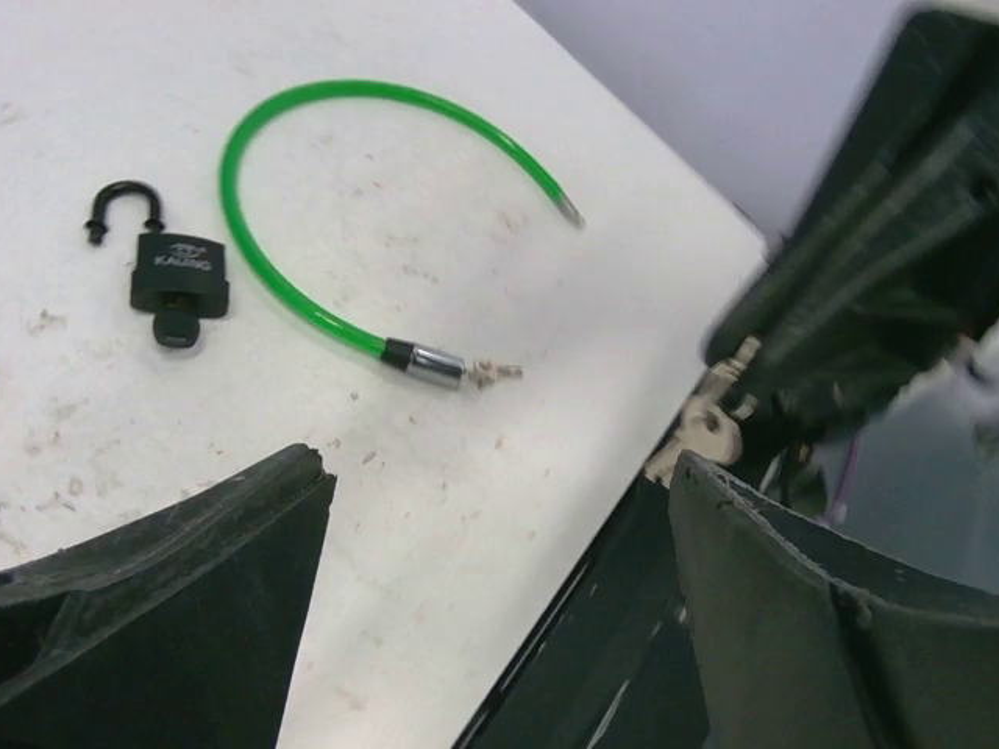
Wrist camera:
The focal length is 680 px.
**Estimate the distance from the fingertips to the small black padlock seen at <180, 283>.
[1] 14 inches [2] 25 inches**
1

